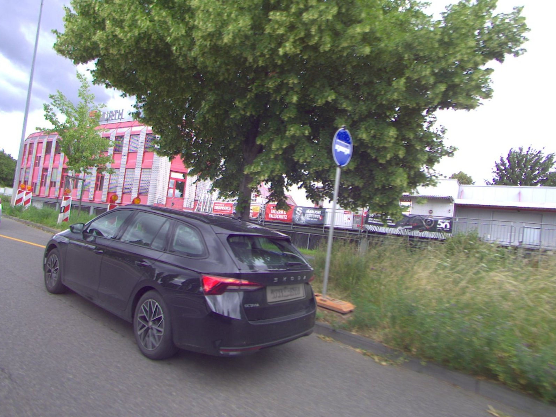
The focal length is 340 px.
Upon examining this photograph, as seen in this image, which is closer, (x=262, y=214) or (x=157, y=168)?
(x=262, y=214)

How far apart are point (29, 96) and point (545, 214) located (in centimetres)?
4116

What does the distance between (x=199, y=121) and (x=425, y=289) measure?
16.9 ft

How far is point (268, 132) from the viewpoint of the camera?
677 centimetres

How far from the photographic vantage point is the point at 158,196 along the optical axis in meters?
26.5

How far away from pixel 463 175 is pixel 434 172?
5188 cm

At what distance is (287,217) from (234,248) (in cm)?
1678

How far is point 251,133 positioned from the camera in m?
8.78

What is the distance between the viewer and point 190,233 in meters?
3.37

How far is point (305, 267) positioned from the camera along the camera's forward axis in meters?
3.33

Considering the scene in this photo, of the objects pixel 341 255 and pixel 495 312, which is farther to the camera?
pixel 341 255

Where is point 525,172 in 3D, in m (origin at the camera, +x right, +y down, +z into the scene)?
(33.86, -4.70, 47.46)

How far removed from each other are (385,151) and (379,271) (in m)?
2.22

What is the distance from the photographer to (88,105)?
1507cm

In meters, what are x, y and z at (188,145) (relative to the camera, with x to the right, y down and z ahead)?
(-2.83, -1.92, 10.90)

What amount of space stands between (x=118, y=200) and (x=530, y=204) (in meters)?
35.9

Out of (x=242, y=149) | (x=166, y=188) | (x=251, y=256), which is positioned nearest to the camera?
(x=251, y=256)

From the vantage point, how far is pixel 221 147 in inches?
353

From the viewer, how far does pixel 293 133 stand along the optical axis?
20.1ft

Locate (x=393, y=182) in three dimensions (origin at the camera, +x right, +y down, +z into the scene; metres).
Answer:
(2.16, -0.46, 6.46)

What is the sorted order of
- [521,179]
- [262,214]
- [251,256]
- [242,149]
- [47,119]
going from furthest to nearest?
[521,179], [262,214], [47,119], [242,149], [251,256]

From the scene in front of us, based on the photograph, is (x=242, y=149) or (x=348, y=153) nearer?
(x=348, y=153)

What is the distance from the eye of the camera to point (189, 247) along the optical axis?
3.34 meters
